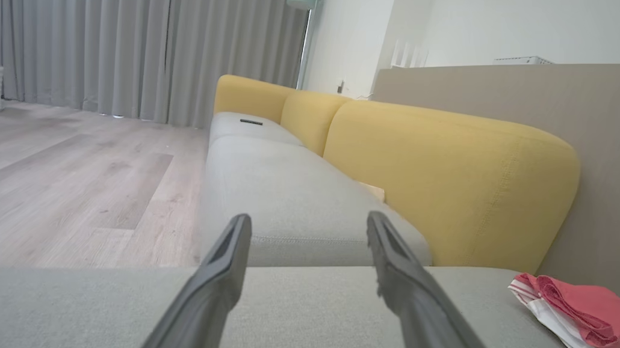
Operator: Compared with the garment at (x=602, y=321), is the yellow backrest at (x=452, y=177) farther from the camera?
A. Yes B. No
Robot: A
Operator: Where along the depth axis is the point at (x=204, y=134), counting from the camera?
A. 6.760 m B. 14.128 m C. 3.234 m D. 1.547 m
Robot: C
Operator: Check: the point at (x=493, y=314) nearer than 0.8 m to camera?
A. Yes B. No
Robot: A
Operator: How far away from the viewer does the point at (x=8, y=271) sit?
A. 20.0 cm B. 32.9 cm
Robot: B
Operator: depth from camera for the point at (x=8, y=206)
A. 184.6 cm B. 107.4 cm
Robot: B
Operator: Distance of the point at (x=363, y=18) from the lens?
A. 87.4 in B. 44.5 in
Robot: A
